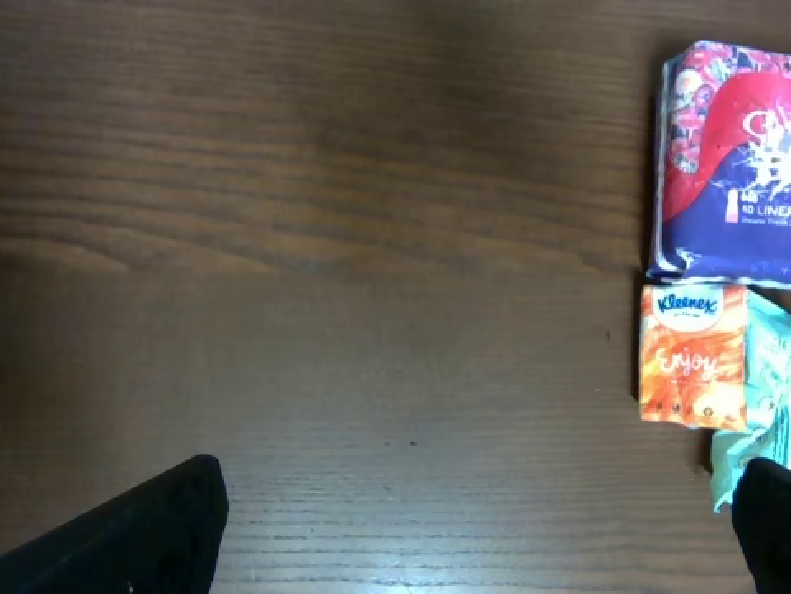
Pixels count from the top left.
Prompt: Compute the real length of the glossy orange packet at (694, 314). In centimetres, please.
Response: That's around 7.3 centimetres.

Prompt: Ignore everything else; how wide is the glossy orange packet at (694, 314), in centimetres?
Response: About 5.1 centimetres.

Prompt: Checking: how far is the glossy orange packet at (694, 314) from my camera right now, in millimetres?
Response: Looks like 281 millimetres.

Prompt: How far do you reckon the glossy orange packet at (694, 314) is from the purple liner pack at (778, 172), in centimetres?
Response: I'd say 8.1 centimetres.

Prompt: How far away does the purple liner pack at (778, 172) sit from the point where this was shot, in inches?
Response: Close to 10.4 inches.

